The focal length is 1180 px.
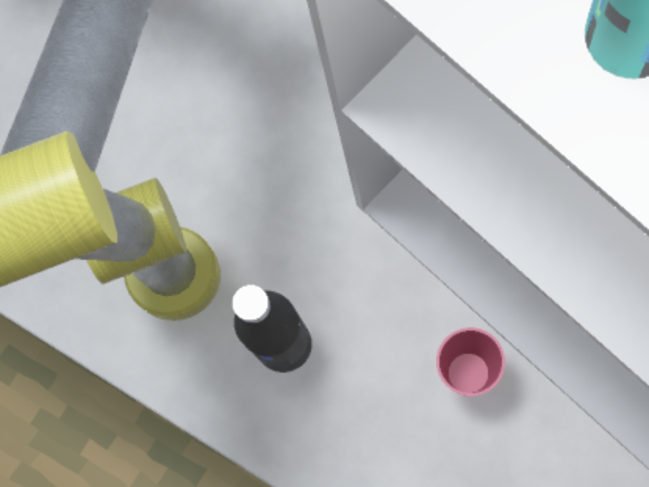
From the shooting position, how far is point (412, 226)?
1.27 meters

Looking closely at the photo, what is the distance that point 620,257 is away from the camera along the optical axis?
93.3 centimetres

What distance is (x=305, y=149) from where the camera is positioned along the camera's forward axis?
4.302 feet

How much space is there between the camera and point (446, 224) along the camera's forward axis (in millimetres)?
1265

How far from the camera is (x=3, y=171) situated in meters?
0.72

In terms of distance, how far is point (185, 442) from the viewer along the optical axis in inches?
75.98

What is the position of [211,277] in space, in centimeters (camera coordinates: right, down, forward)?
(-11.7, 3.6, 125.1)

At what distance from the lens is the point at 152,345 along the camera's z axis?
127.4 cm

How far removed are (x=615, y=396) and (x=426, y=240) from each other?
25.9 cm

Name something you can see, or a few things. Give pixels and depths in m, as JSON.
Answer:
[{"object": "cup", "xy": [469, 362], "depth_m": 1.233}, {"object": "bottle", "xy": [271, 329], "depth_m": 1.089}]

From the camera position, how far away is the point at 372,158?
1164 mm

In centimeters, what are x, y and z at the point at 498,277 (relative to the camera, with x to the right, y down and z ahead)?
(18.4, 3.6, 124.6)
